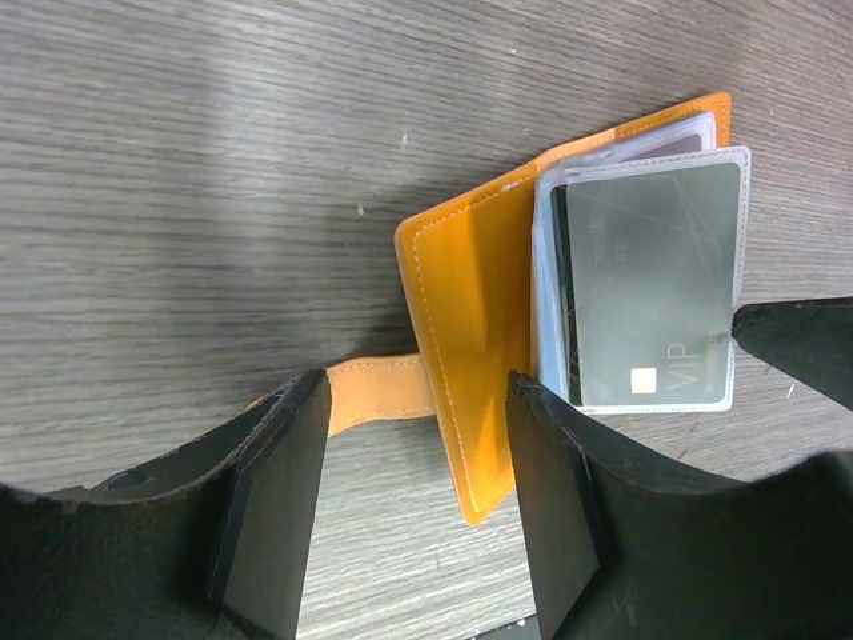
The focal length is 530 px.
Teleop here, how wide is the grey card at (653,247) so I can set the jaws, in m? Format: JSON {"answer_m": 0.055}
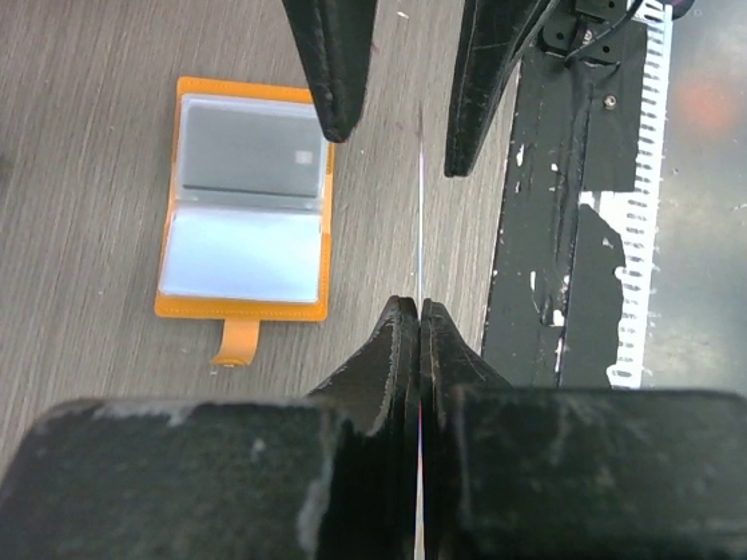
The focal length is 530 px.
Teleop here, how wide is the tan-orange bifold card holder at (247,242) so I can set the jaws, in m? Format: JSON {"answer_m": 0.102}
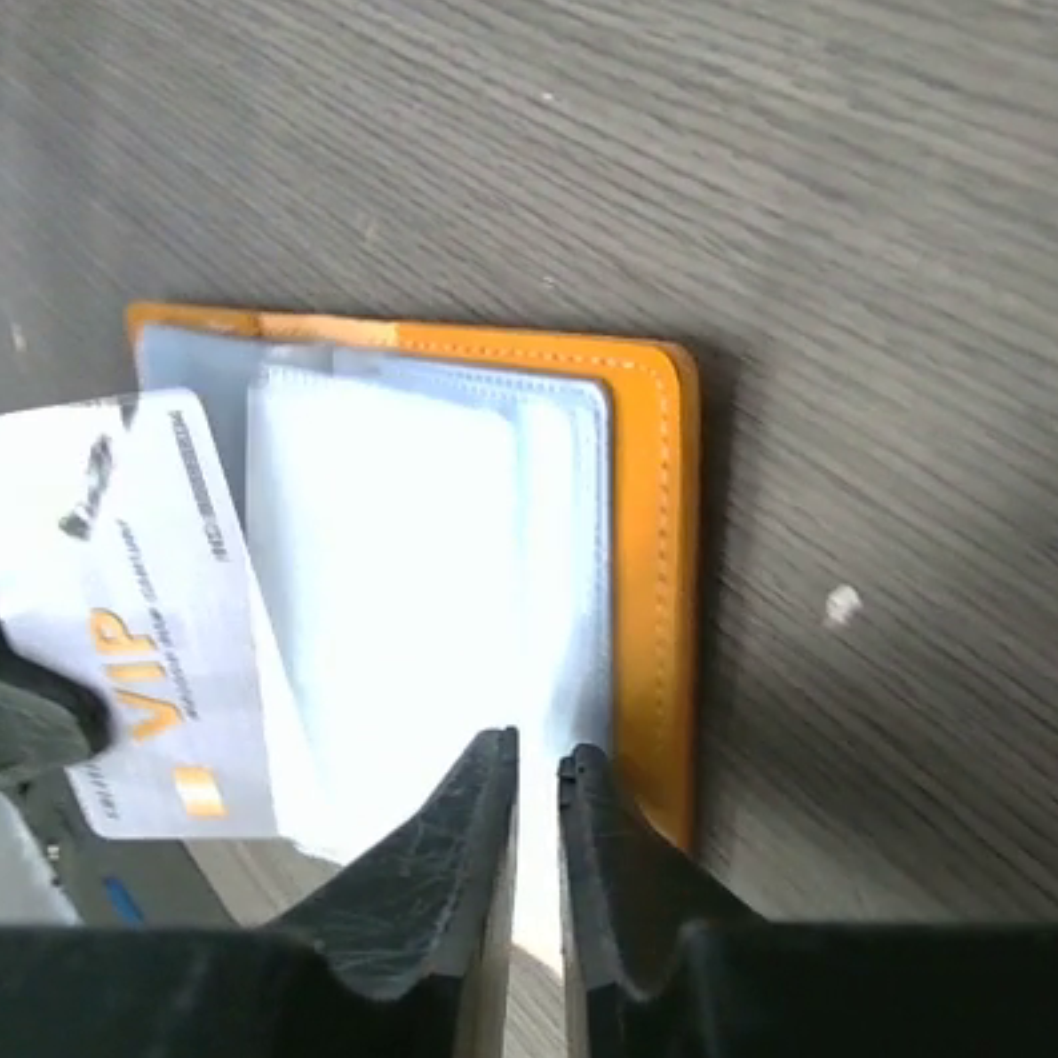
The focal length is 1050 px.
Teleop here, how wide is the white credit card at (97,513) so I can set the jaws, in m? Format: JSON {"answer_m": 0.046}
